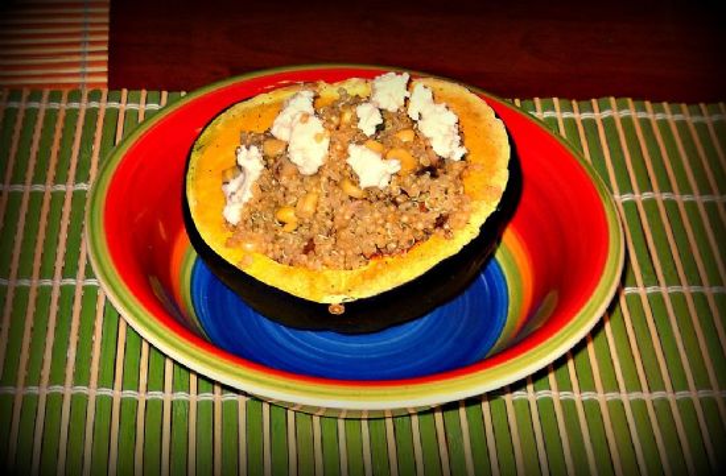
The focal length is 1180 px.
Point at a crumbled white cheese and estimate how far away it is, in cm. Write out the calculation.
Position in the image: (242, 182)
Edges: (229, 220), (255, 147)
Span in pixels = √((255 - 229)² + (220 - 147)²) = 77 px
Actual span ≈ 3.0 cm
Distance = focal length × actual span / span in pixels = 1180 × 3.0 / 77 = 46.0 cm
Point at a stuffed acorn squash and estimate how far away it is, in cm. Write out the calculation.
Position in the image: (350, 199)
Edges: (186, 220), (508, 176)
Span in pixels = √((508 - 186)² + (220 - 176)²) = 325 px
Actual span ≈ 12.6 cm
Distance = focal length × actual span / span in pixels = 1180 × 12.6 / 325 = 45.7 cm
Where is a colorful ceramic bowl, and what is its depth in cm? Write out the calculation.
Position in the image: (355, 367)
Edges: (90, 252), (609, 296)
Span in pixels = √((609 - 90)² + (296 - 252)²) = 521 px
Actual span ≈ 21.5 cm
Distance = focal length × actual span / span in pixels = 1180 × 21.5 / 521 = 48.7 cm
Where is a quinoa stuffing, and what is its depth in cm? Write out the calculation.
Position in the image: (345, 185)
Edges: (229, 198), (466, 166)
Span in pixels = √((466 - 229)² + (198 - 166)²) = 239 px
Actual span ≈ 9.2 cm
Distance = focal length × actual span / span in pixels = 1180 × 9.2 / 239 = 45.4 cm
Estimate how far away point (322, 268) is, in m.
0.453
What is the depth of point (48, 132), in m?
0.577
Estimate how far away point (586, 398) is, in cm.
48.8
